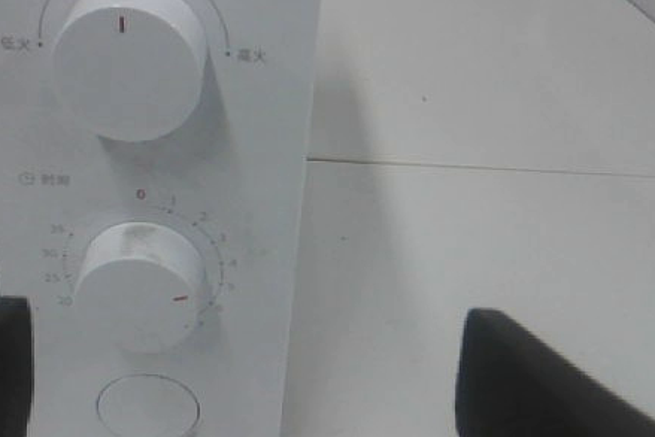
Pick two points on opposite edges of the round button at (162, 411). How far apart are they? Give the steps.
Physical size: about 3.5 cm
Opposite edges: (97, 411), (199, 411)
Size in pixels = 199 - 97 = 102 px
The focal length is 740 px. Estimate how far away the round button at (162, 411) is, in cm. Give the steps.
Distance = focal length * physical size / size in pixels = 740 * 3.5 / 102 = 25.4 cm
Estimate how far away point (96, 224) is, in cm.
22.1
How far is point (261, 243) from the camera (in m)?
0.224
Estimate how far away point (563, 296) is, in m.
0.396
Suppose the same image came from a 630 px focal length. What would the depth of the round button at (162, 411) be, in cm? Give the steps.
Distance = focal length * physical size / size in pixels = 630 * 3.5 / 102 = 21.6 cm
